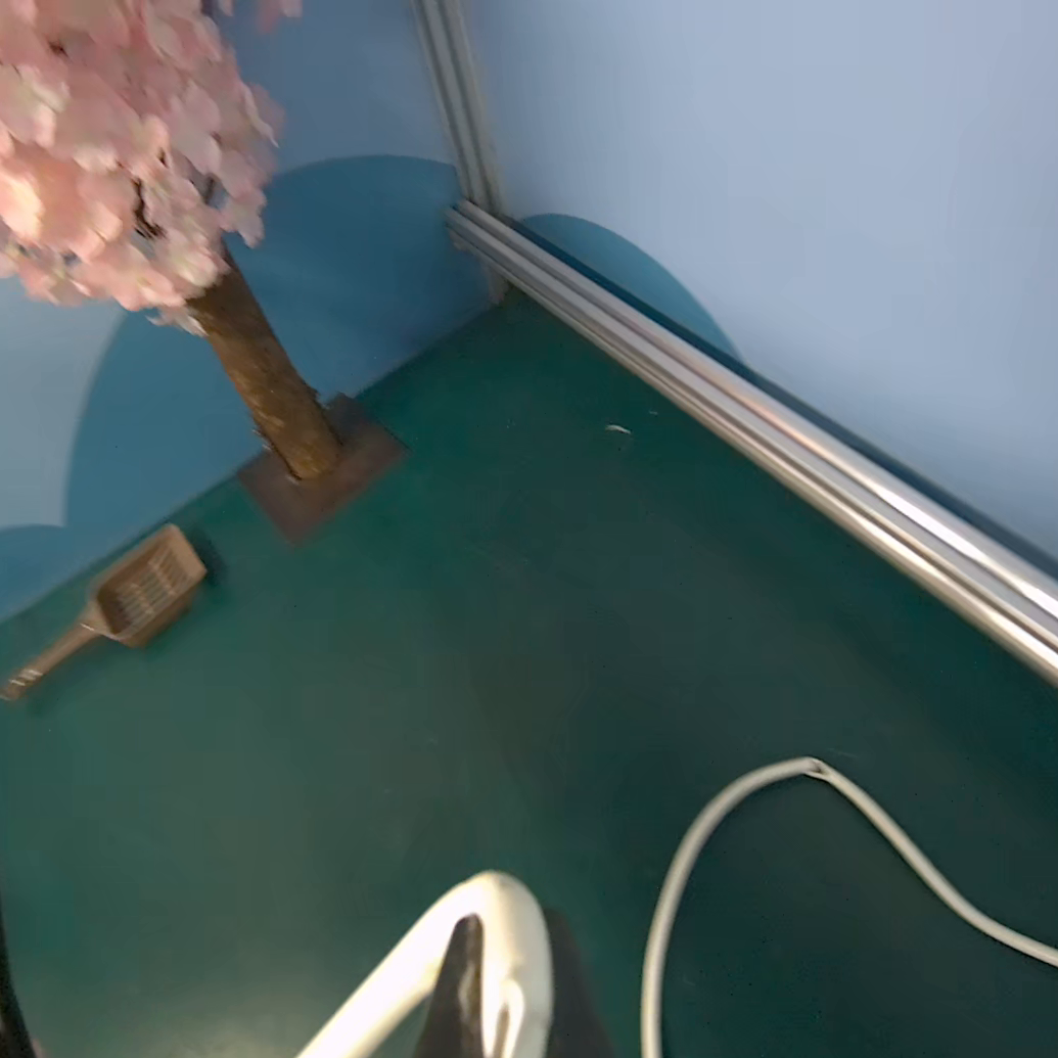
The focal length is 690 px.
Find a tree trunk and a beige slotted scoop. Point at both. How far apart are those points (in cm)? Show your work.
Tree trunk: at (284, 406), depth ≈ 64.0 cm
Beige slotted scoop: at (141, 594), depth ≈ 67.4 cm
Gap in the image plane ≈ 22.3 cm
Depth gap = 67.4 − 64.0 = 3.4 cm
Distance = √(gap in the image plane² + depth gap²) = √(22.3² + 3.4²) = 22.6 cm
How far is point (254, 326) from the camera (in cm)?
58.7
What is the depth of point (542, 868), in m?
0.442
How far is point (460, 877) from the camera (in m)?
0.452
